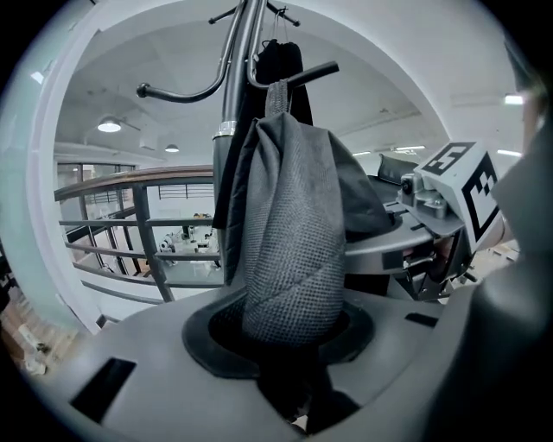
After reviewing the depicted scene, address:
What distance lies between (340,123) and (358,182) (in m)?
5.355

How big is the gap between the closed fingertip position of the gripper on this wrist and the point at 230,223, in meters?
0.068

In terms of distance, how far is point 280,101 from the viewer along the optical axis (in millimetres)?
115

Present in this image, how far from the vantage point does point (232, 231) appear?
0.111 m

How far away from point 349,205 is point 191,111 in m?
4.697

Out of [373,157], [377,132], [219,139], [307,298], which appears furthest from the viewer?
[373,157]

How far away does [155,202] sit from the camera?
4.501m

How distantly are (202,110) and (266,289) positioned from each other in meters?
4.650

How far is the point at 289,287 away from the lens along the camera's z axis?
0.062 meters

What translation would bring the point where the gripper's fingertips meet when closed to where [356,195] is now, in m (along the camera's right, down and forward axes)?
(0.075, -0.077, 0.011)

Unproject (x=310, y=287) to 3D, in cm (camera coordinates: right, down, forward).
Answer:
(1.8, 3.5, 6.1)

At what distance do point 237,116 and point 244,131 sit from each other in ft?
0.092

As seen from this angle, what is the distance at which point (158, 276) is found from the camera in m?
0.509

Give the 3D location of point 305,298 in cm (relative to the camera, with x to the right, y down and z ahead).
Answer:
(1.5, 4.1, 6.0)

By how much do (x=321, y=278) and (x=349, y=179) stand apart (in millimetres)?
103

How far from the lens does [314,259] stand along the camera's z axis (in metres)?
0.065

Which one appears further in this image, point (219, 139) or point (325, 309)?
point (219, 139)

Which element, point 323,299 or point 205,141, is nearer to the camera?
point 323,299

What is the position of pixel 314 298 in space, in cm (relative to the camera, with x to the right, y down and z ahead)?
(2.0, 4.1, 6.0)

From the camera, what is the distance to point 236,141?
0.423ft

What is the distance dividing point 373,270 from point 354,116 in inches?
196.88

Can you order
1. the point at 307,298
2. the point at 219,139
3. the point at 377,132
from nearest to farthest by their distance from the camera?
the point at 307,298, the point at 219,139, the point at 377,132

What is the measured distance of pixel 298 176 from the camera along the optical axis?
80 mm

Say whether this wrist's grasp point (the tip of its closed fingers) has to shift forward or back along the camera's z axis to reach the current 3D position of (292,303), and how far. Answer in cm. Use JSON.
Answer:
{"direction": "back", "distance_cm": 5.0}

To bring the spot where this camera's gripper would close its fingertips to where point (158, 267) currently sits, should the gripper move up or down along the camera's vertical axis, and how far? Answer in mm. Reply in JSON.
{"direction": "down", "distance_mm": 191}

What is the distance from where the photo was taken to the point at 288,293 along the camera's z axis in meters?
0.061

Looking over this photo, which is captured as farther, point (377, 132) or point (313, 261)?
point (377, 132)
